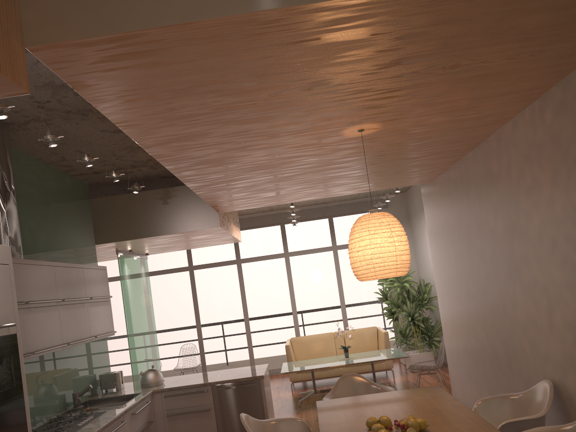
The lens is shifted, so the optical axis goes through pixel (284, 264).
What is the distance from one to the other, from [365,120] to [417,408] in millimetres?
2024

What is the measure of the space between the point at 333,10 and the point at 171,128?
133 centimetres

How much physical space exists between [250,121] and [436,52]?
43.5 inches

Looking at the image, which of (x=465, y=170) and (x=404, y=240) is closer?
(x=404, y=240)

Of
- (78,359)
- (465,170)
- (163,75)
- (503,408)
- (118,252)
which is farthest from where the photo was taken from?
(118,252)

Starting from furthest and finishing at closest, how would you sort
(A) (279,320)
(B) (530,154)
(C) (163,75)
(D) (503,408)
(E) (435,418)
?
(A) (279,320) > (D) (503,408) > (B) (530,154) > (E) (435,418) > (C) (163,75)

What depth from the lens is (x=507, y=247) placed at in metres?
4.06

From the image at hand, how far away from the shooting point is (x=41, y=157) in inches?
195

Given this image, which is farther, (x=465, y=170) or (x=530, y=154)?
(x=465, y=170)

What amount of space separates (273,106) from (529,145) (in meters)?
1.92

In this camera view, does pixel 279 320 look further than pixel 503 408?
Yes

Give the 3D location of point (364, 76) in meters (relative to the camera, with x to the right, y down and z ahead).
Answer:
(0.40, -0.95, 2.50)

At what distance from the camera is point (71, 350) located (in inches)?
201

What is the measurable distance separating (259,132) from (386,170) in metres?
2.07

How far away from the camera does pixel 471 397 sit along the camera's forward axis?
5554 mm

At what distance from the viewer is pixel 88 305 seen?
4.77m

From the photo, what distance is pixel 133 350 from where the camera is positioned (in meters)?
7.00

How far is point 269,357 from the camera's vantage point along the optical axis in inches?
408

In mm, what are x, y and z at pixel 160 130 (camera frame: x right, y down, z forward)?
(-720, -774, 2878)

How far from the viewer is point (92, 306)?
4.86m

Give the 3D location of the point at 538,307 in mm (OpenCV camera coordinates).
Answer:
(1876, 324, 3673)

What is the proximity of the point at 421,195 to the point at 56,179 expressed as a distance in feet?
20.7

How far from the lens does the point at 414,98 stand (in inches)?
115
